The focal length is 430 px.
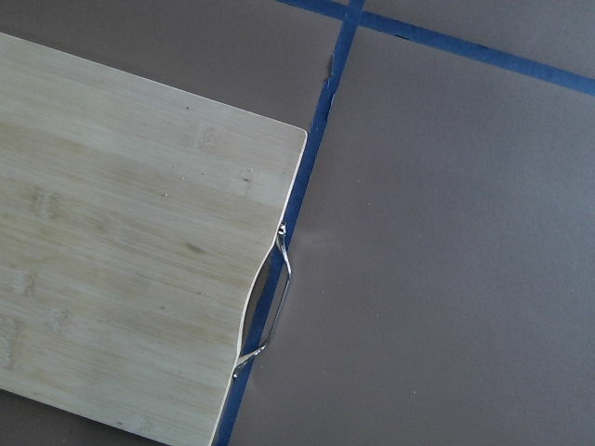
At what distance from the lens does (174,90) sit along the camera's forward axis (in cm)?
29.3

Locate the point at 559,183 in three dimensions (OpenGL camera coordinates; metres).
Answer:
(0.181, 0.027, -0.299)

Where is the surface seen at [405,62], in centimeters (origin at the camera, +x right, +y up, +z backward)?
(7.3, 10.9, -29.5)

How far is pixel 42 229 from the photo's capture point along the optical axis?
0.302 metres

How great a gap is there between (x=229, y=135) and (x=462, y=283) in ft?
0.639

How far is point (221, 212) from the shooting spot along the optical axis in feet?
0.972

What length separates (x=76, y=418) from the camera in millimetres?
320

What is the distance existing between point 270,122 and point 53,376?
241 mm

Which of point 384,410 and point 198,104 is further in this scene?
point 384,410

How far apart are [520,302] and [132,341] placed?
0.913 ft

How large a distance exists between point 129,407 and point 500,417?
0.889ft

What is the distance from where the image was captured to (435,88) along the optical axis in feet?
0.970

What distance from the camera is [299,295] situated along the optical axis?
1.018 ft

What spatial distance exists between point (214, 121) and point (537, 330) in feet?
0.895

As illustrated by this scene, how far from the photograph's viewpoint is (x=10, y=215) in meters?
0.302

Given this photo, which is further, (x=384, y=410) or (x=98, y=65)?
(x=384, y=410)

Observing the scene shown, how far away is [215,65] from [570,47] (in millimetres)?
243

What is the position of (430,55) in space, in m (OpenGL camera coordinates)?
(0.090, 0.114, -0.294)

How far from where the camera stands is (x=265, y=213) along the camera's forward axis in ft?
0.970

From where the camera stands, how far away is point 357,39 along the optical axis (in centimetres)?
29.4
